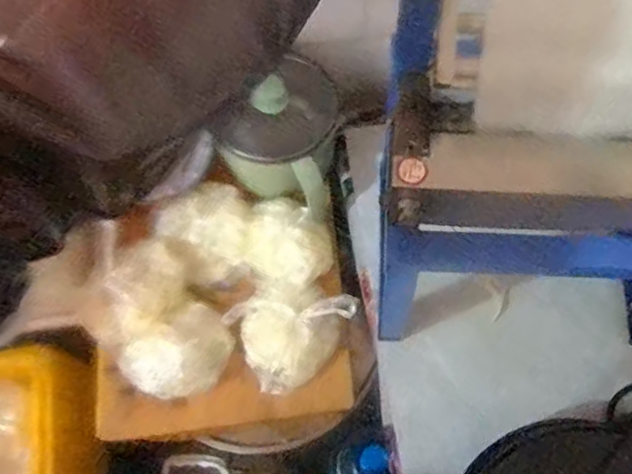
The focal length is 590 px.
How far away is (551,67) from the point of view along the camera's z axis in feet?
1.475

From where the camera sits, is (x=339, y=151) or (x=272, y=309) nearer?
(x=272, y=309)

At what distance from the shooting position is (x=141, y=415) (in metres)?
0.793

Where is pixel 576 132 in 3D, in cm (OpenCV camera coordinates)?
(22.2, -8.9, 48.4)

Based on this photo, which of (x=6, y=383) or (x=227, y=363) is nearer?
(x=227, y=363)

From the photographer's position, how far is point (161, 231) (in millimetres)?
852

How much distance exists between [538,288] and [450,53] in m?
0.423

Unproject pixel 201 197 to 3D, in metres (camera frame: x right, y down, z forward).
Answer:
(-0.157, -0.055, 0.853)

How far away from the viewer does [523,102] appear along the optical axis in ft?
1.559

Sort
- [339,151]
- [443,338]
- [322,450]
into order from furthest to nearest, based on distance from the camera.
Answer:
[322,450]
[339,151]
[443,338]

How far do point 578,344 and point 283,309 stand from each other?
388 mm

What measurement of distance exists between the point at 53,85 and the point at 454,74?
0.305m

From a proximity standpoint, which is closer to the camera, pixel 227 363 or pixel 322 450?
pixel 227 363

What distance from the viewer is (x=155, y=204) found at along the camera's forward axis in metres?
0.866

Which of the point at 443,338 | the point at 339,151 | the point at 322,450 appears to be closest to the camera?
the point at 443,338

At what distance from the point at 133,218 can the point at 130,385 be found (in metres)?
0.230

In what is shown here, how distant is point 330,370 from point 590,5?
548 millimetres

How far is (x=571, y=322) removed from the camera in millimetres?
744

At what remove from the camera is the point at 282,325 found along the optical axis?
0.765m

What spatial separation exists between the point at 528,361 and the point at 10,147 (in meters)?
0.660

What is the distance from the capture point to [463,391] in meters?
0.740

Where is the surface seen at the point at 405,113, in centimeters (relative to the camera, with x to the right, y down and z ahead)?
(7.7, -10.6, 50.4)

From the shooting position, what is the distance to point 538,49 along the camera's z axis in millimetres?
438
